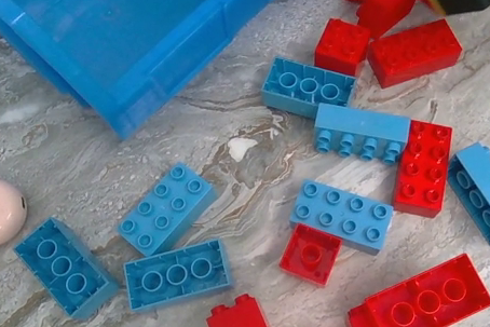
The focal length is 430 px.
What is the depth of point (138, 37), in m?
0.35
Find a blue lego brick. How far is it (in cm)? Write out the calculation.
Location: (63, 262)
Edges: (34, 231), (98, 306)
Size in pixels = sqrt((98 - 34)**2 + (306 - 231)**2) = 99 px
Physical size ~ 6.7 cm
Distance = focal length * physical size / size in pixels = 430 * 6.7 / 99 = 29.1 cm
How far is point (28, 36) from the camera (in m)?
0.22
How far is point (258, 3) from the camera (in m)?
0.32
